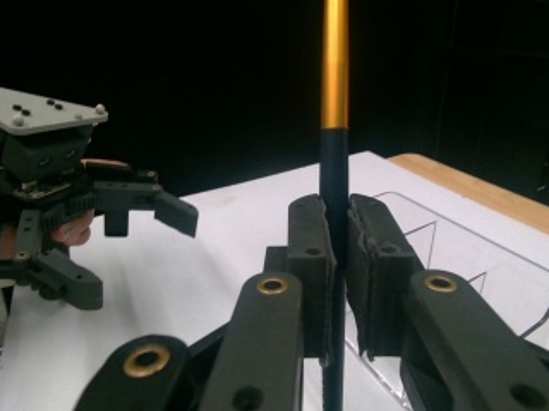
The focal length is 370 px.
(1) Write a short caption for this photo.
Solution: Robot gripper at work over a table
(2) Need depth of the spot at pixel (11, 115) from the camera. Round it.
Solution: 24 cm
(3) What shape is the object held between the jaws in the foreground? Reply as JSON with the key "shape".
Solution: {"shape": "long thin rod"}
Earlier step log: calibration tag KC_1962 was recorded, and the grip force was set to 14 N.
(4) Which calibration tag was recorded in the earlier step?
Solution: KC_1962
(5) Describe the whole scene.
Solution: A dark gripper with brass-coloured rings at its joints holds a thin upright stick that is gold above and dark below. Under it is a white surface with thin dark lines drawn on the right side, and a wooden edge shows behind. Another dark gripper with a light grey plate on top is at the left, with part of a hand behind it, and the background is black.
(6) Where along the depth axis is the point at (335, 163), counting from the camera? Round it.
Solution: 10 cm
